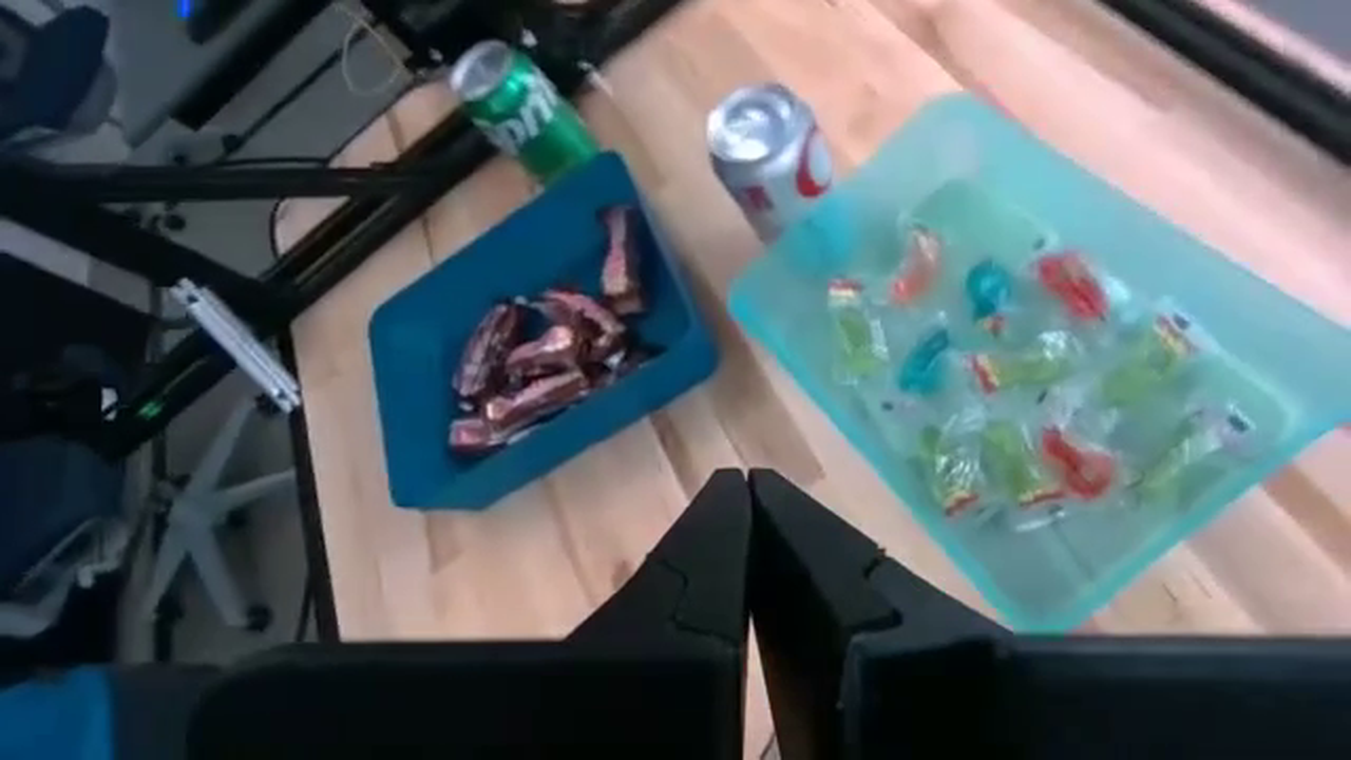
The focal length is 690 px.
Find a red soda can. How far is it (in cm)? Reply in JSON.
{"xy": [767, 144], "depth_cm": 37.7}
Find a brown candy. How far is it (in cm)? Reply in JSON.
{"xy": [621, 288], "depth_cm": 51.5}
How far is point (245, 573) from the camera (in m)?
1.850
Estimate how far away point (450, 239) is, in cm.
66.2
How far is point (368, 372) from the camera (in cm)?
64.7
